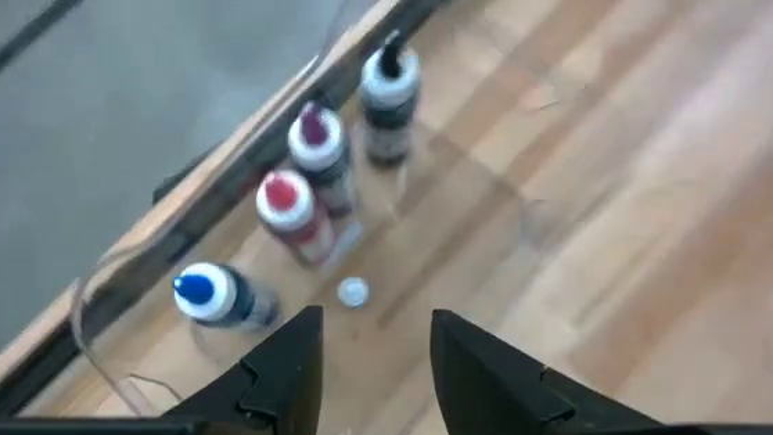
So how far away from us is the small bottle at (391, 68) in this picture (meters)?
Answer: 0.243 meters
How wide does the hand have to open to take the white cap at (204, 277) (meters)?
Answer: 0.031 meters
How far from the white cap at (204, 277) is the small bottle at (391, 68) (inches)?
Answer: 5.8 inches
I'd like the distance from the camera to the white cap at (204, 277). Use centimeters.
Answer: 21.9 centimeters
